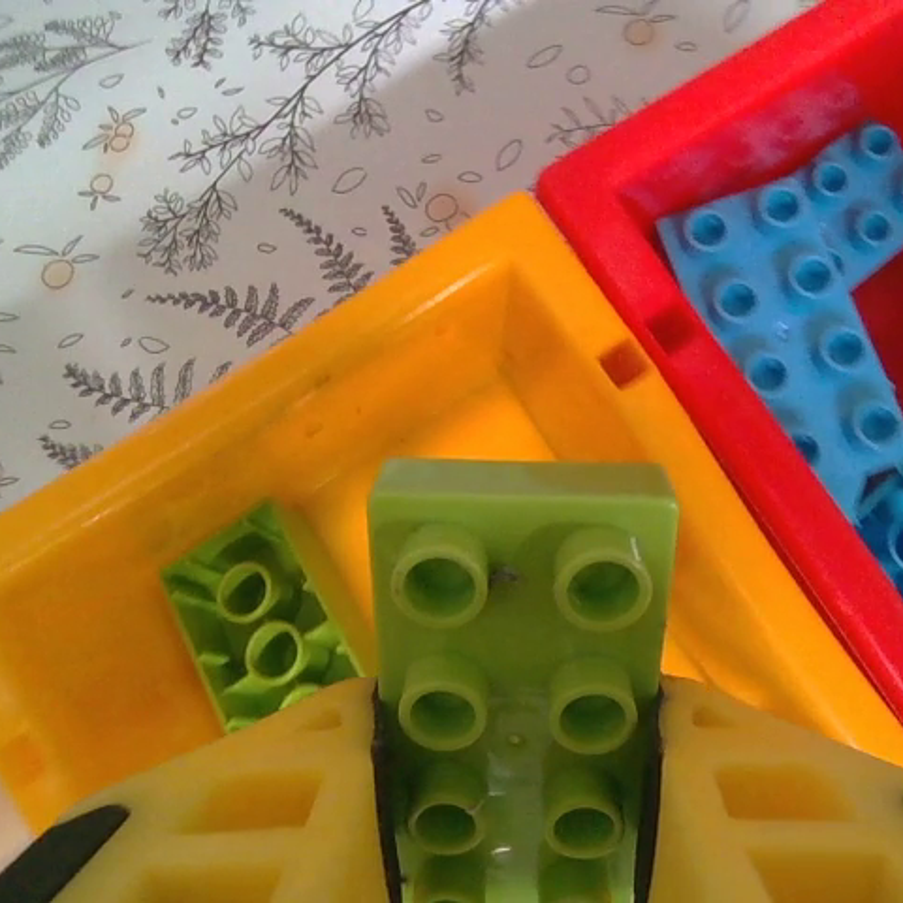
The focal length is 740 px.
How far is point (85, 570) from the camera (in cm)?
12.7
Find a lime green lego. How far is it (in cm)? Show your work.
Pixel: (522, 574)
Opposite edges: (379, 681), (657, 681)
Apparent size = 657 - 379 = 278 px
Real size ~ 3.1 cm
Depth = focal length * real size / apparent size = 740 * 3.1 / 278 = 8.3 cm
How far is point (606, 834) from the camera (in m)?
0.084
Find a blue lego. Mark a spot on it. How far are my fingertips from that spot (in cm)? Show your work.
Where the fingertips would meet: pixel (515, 720), depth ~ 9.4 cm
Blue lego: pixel (751, 262), depth ~ 15.0 cm
Forward = object depth - fingertip depth = 15.0 - 9.4 = 5.6 cm
Right of the fingertips ~ 4.9 cm
Down from the fingertips ~ -7.3 cm
Total distance = sqrt(forward**2 + right**2 + down**2) = sqrt(5.6**2 + 4.9**2 + (-7.3)**2) = 10.4 cm
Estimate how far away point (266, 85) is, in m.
0.206
